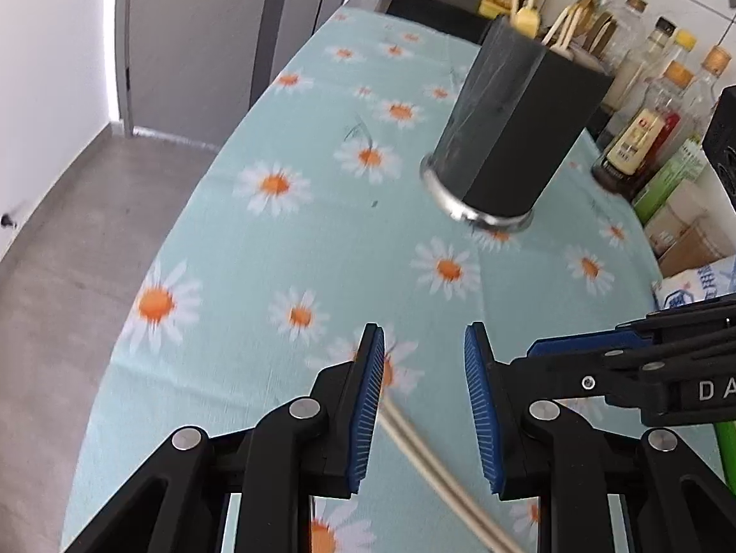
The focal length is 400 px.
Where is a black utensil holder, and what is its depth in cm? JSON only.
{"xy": [514, 136], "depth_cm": 28.7}
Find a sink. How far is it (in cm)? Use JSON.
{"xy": [431, 2], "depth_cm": 101.2}
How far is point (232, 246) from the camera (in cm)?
23.9
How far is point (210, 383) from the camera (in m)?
0.176
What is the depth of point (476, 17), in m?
1.047
